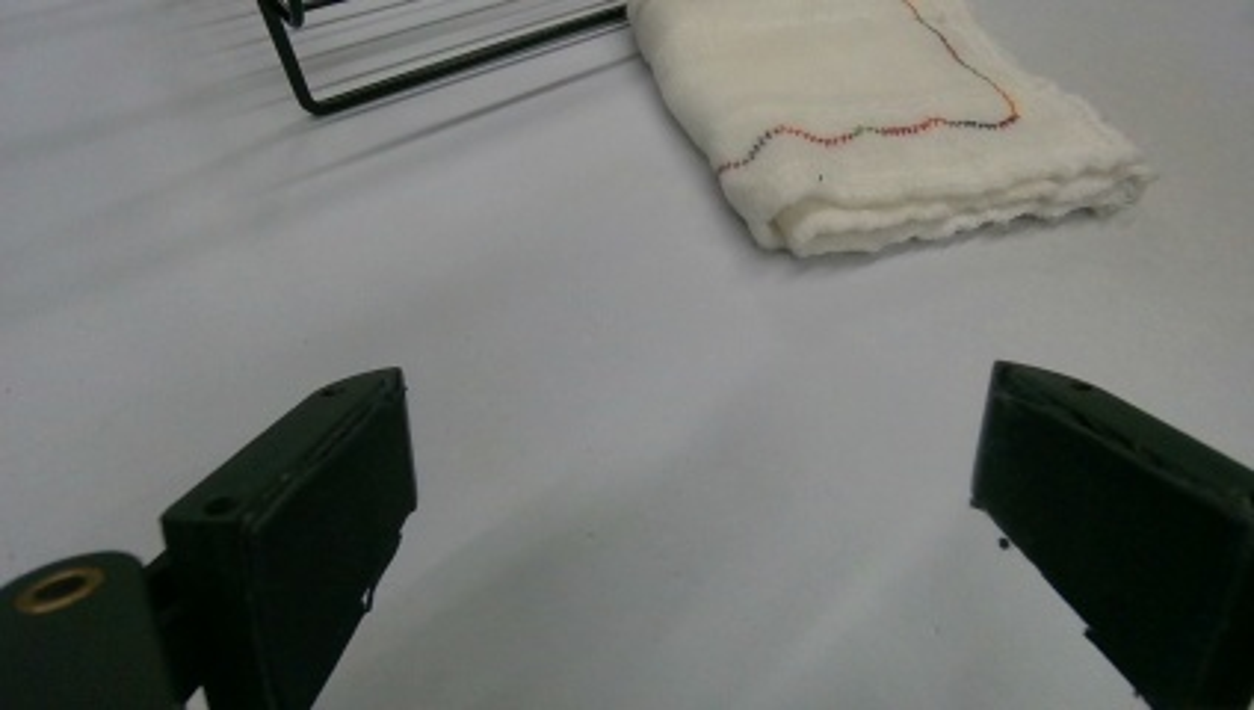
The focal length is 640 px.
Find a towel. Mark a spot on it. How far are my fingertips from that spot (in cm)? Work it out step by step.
Where the fingertips would meet: at (686, 392), depth: about 11.2 cm
Towel: at (882, 137), depth: about 18.9 cm
Ahead = object depth - fingertip depth = 18.9 - 11.2 = 7.7 cm
Right of the fingertips: about 6.6 cm
Down from the fingertips: about -7.1 cm
Total distance = sqrt(ahead^2 + right^2 + down^2) = sqrt(7.7^2 + 6.6^2 + (-7.1)^2) = 12.4 cm
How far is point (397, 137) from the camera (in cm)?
19.7
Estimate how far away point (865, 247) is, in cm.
18.0
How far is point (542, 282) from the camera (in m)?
0.167
